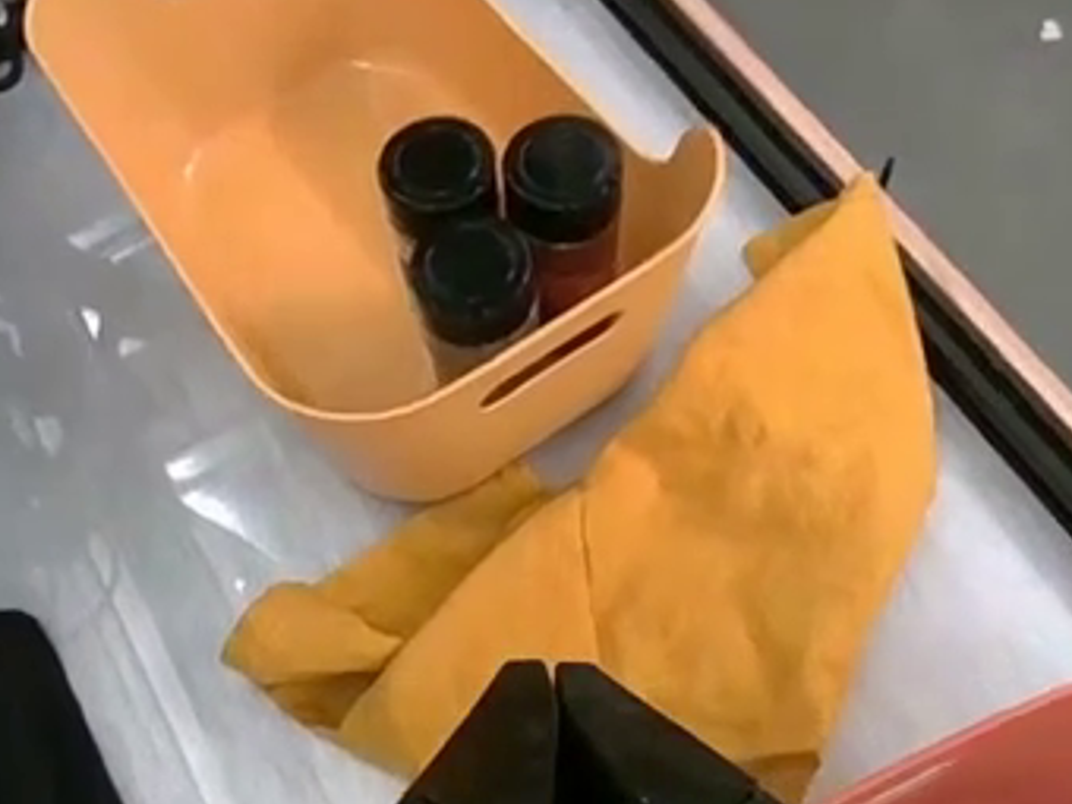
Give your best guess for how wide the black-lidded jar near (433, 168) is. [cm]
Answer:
4.4 cm
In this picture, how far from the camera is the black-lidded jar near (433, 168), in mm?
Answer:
376 mm
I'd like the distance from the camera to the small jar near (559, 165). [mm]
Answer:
371 mm
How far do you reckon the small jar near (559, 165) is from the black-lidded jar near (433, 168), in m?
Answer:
0.046 m
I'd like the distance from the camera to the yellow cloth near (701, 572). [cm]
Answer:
38.9 cm
